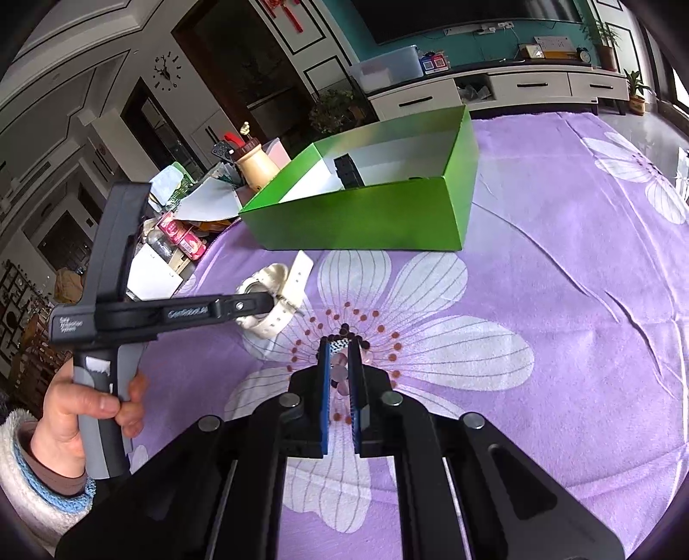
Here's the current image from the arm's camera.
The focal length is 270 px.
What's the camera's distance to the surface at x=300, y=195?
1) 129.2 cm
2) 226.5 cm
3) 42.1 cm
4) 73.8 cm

3

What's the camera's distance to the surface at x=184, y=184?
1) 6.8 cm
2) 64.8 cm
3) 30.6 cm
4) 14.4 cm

2

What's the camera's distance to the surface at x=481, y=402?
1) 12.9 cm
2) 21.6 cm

1

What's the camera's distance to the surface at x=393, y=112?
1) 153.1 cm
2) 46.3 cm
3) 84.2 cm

1

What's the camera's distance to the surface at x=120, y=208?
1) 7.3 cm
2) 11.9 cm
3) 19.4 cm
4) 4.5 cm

2

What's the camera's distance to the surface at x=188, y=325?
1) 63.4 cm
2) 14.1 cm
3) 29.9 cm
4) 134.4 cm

2

